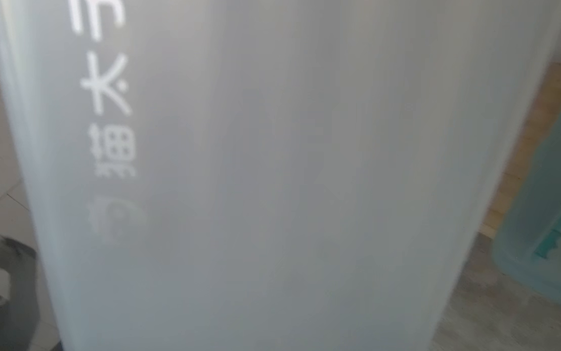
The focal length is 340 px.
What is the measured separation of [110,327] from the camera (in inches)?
2.53

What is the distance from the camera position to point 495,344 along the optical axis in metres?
0.467

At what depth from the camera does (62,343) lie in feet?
0.219

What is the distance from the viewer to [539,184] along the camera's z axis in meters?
0.323

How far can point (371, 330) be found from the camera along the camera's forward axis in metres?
0.072

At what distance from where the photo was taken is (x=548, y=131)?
344mm
